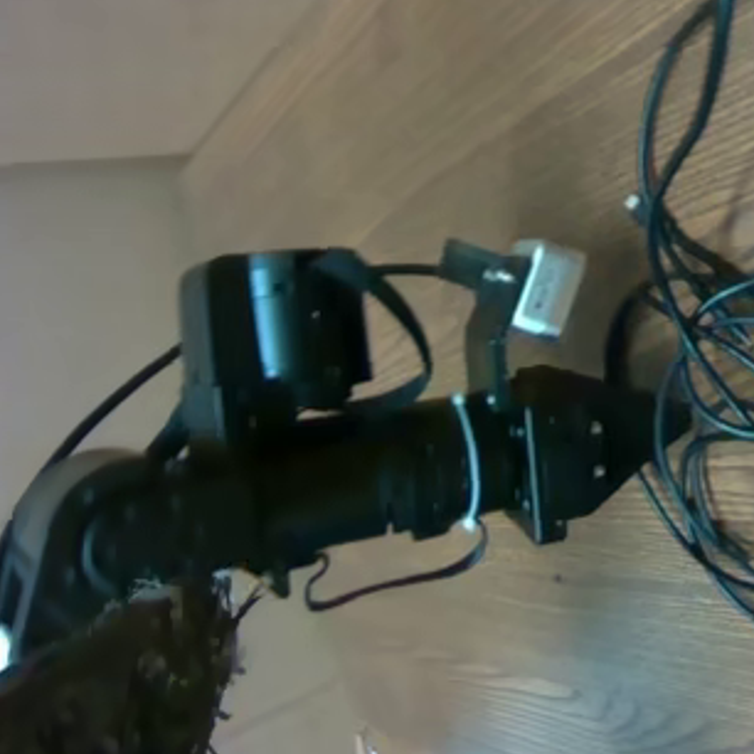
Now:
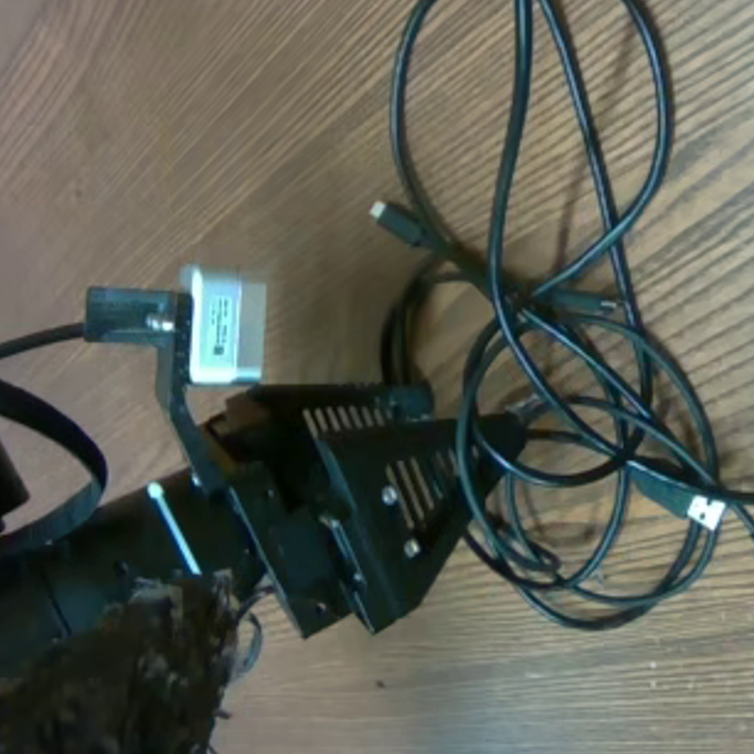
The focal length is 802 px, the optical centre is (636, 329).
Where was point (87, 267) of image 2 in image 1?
[361, 170]
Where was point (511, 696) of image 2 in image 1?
[678, 614]
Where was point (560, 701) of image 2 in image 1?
[724, 628]
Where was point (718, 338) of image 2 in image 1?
out of view
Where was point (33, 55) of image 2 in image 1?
out of view
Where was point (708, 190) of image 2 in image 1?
out of view
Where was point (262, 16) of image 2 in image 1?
out of view
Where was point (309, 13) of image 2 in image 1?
out of view
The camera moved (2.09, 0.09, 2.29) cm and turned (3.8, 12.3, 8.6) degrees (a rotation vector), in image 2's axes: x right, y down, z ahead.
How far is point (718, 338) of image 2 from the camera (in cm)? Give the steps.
Match in image 1: out of view, so can't triangulate
Estimated depth ≈ 30.8 cm
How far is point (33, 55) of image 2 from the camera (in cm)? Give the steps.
Match in image 1: out of view, so can't triangulate
Estimated depth ≈ 48.7 cm
